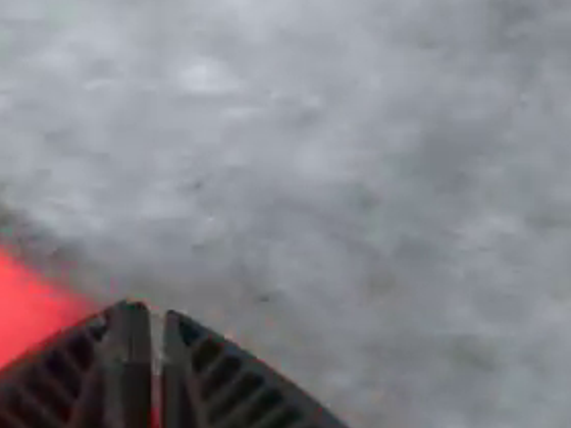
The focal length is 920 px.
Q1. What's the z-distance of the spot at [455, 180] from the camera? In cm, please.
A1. About 14.7 centimetres from the camera.

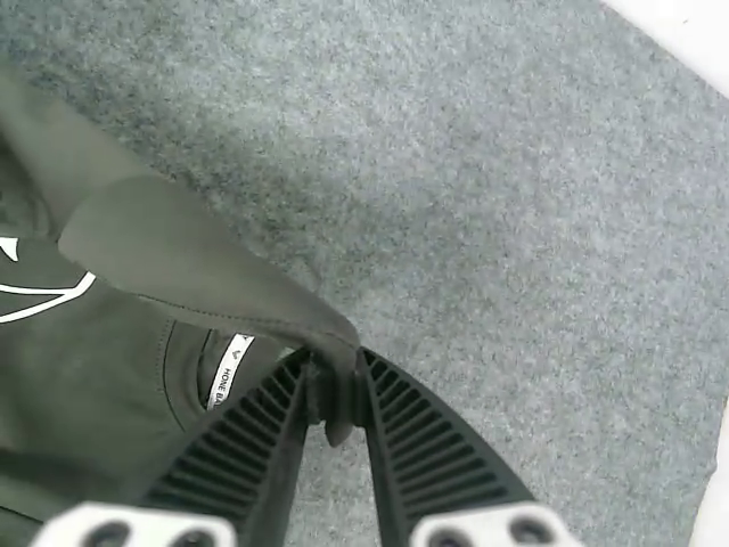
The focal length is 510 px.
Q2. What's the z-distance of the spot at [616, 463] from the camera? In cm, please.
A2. About 40.0 centimetres from the camera.

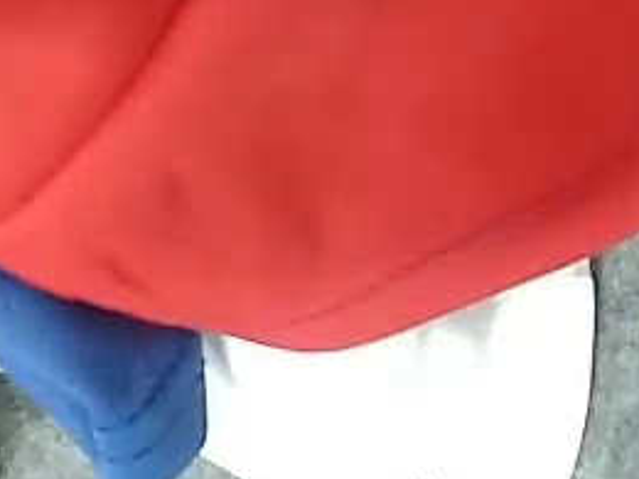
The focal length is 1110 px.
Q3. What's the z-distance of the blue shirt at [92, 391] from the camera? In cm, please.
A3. About 14.0 centimetres from the camera.

